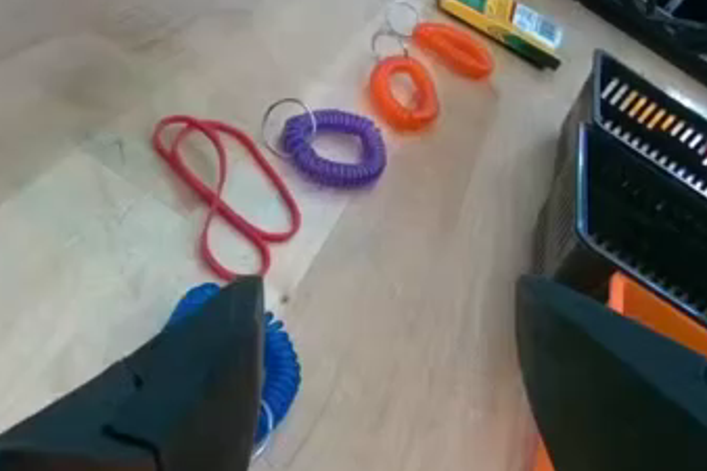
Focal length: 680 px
- A speaker who always confuses left and right asks for 'the left one' of the orange coil at (406, 118) and the blue coil at (281, 354) in this picture. Which do they actually want, the blue coil at (281, 354) or the orange coil at (406, 118)?
- The orange coil
- A rangefinder aimed at the orange coil at (406, 118) accidentally measured the blue coil at (281, 354) instead. Is the resulting reading for the orange coil at (406, 118) too high or too low?
- Too low
- Suppose the picture is reflected across a vertical line. Would the blue coil at (281, 354) then sit to the right or left of the orange coil at (406, 118)?
- Right
- If something moved straight from the lens to each object at the same pace, which trip, to the blue coil at (281, 354) or the orange coil at (406, 118), would be slower?
- The orange coil
